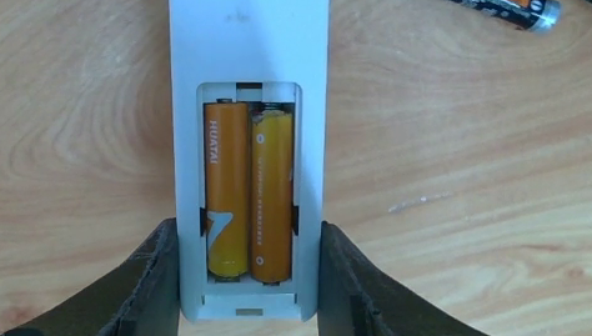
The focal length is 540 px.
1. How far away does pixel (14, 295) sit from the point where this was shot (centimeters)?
16.7 centimeters
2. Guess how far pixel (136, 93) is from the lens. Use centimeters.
14.8 centimeters
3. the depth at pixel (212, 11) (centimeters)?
12.0 centimeters
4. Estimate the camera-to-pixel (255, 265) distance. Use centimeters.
13.3 centimeters
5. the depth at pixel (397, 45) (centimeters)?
15.3 centimeters
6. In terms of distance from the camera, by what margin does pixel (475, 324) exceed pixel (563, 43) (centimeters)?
3.5 centimeters
